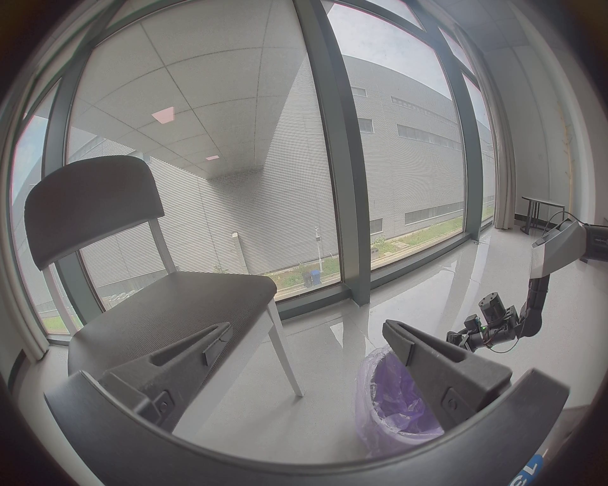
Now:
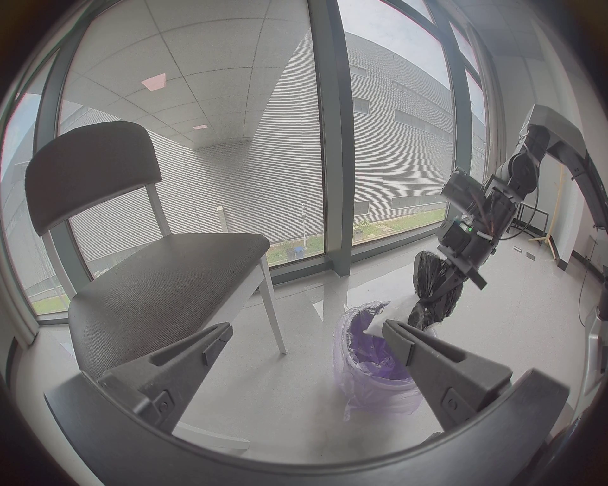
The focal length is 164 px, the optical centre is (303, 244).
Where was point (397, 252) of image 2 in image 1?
[417, 273]
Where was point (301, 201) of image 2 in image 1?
[314, 225]
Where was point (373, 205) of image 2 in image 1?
[386, 222]
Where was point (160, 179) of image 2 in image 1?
[163, 214]
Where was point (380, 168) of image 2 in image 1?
[392, 185]
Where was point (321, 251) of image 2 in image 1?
[338, 276]
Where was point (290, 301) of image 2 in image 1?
[306, 336]
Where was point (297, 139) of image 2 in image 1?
[304, 164]
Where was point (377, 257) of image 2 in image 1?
[398, 280]
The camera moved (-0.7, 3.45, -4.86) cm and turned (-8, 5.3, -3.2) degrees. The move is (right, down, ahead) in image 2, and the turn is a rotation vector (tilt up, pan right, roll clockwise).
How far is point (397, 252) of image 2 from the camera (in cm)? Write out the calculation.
Match in image 1: (417, 273)
Lens distortion: too large to triangulate
Depth ≈ 103.1 cm
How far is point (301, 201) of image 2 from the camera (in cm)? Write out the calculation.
Match in image 1: (314, 225)
Lens distortion: small
Corrected for the turn = (314, 225) rotated by (8, -5.3, 3.2) degrees = (301, 202)
Disparity in y = 202 − 201 = 1 px, too small to triangulate
Depth ≈ 78.9 cm
